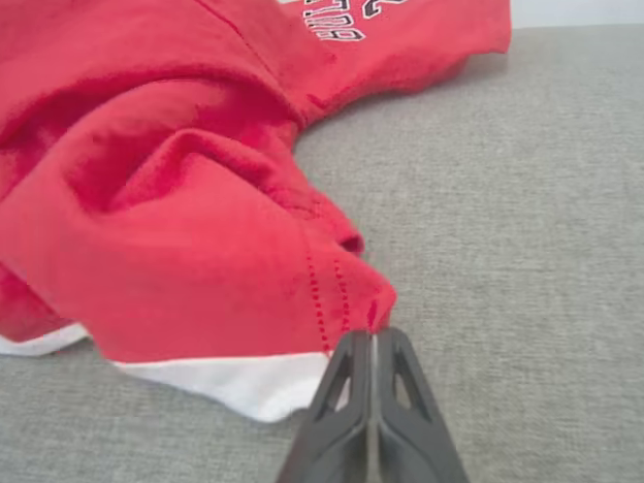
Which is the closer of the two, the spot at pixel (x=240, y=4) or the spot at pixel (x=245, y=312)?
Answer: The closer one is the spot at pixel (x=245, y=312).
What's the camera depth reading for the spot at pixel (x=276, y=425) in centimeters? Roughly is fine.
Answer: 12 centimetres, roughly.
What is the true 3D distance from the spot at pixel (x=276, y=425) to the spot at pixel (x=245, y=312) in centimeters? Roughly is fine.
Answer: They're about 3 centimetres apart.
